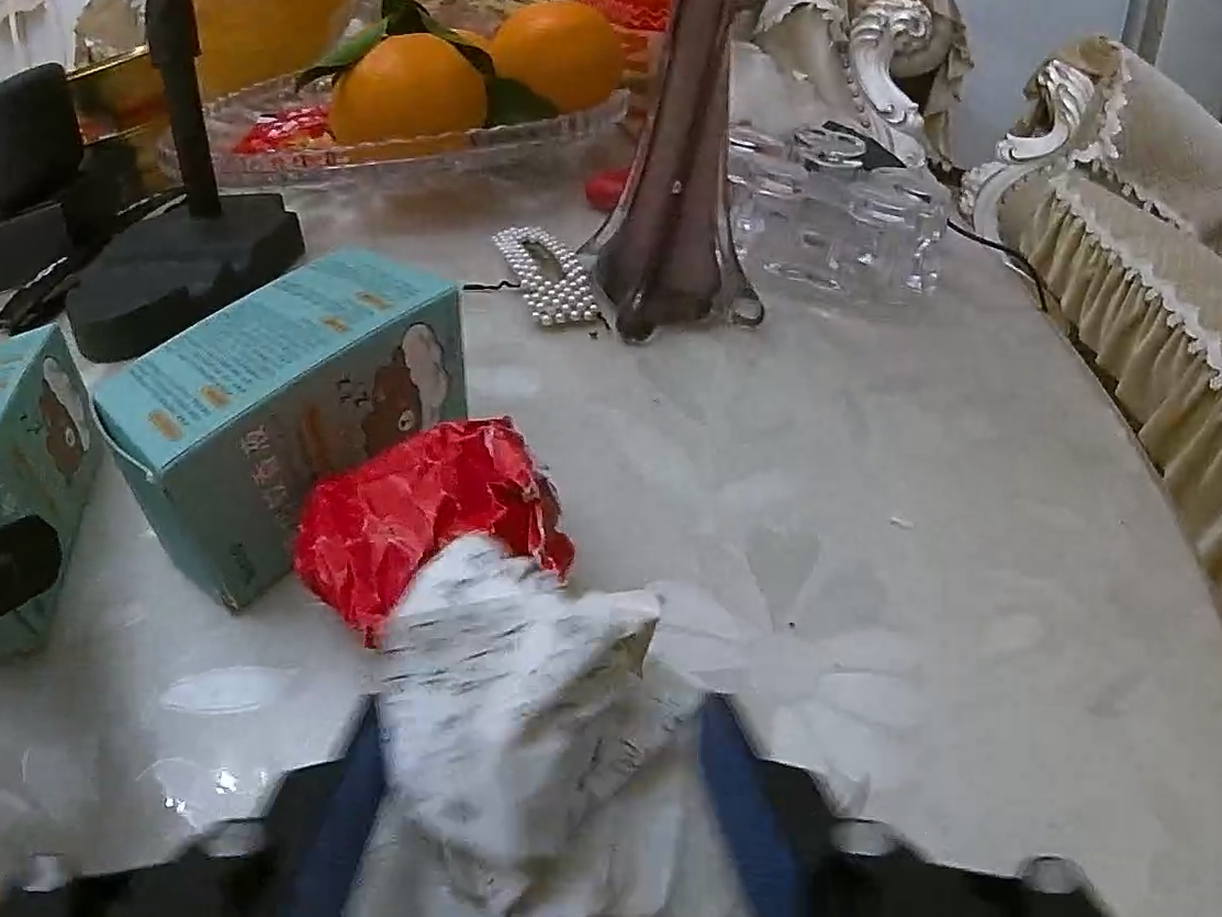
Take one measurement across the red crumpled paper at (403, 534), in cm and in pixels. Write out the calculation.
Actual size ≈ 5.5 cm
Opposite edges: (296, 574), (549, 481)
Apparent size = √((549 - 296)² + (574 - 481)²) = 270 px
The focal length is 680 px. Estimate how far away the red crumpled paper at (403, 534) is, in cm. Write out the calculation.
Distance = focal length × actual size / apparent size = 680 × 5.5 / 270 = 13.9 cm
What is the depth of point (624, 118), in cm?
32.4
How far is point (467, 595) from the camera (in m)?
0.11
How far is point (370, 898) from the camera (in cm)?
11.1
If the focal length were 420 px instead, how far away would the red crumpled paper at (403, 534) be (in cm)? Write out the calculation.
Distance = focal length × actual size / apparent size = 420 × 5.5 / 270 = 8.6 cm
